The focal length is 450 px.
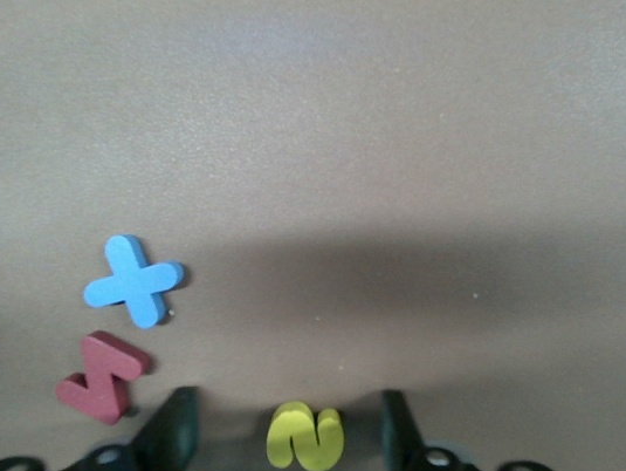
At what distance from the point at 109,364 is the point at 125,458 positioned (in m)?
0.041

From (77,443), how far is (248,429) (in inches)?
2.32

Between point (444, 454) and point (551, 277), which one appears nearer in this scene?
point (444, 454)

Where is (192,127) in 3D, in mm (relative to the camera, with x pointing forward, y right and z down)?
(146, -38, -35)

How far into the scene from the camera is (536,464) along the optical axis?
0.338 ft

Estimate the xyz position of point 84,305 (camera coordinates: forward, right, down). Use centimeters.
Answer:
(15.0, -7.6, 2.3)

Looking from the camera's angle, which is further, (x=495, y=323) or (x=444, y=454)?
(x=495, y=323)

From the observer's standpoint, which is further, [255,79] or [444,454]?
[255,79]

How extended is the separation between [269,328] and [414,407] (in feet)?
0.182

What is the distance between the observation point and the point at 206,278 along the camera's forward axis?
0.489 ft

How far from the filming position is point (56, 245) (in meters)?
0.149

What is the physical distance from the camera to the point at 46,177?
14.8cm

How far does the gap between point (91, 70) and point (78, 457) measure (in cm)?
12.9

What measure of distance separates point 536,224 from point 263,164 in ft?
0.296

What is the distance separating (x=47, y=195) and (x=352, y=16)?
11.4 centimetres

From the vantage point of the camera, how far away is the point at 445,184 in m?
0.145

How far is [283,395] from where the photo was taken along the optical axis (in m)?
0.151

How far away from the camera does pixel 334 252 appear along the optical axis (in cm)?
14.7

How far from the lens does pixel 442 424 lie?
15.0 cm

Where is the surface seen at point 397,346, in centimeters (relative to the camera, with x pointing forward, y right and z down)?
(14.9, 2.8, 3.7)

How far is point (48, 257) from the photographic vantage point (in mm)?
150
